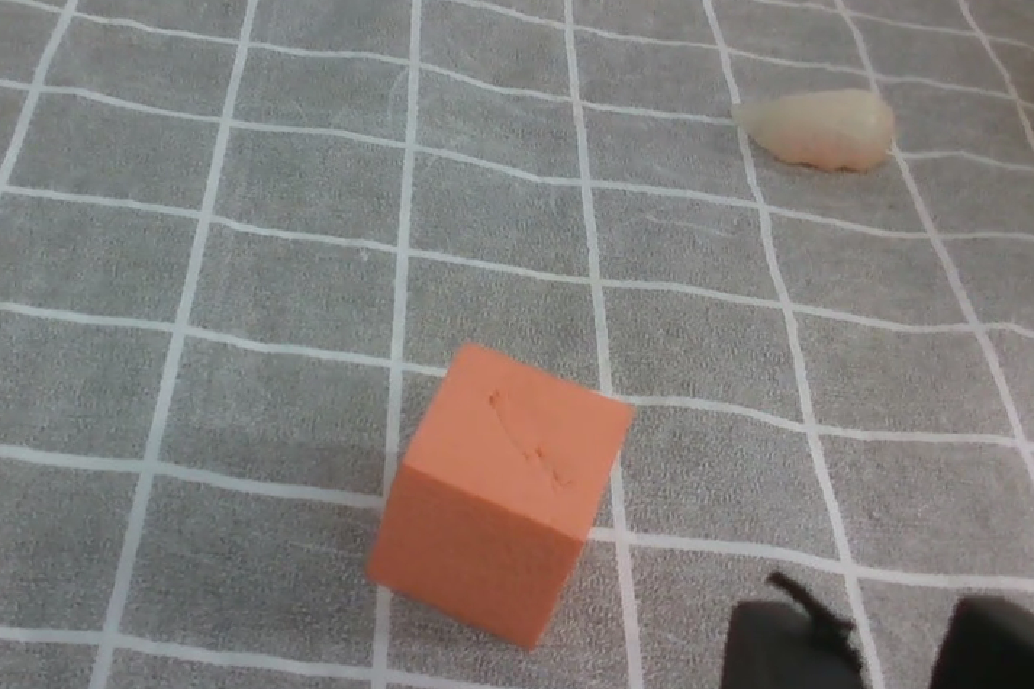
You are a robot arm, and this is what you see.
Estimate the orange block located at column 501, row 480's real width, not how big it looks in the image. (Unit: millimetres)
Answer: 34 millimetres
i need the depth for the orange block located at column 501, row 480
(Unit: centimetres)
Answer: 22.5 centimetres
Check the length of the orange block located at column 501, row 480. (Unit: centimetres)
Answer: 4.8 centimetres
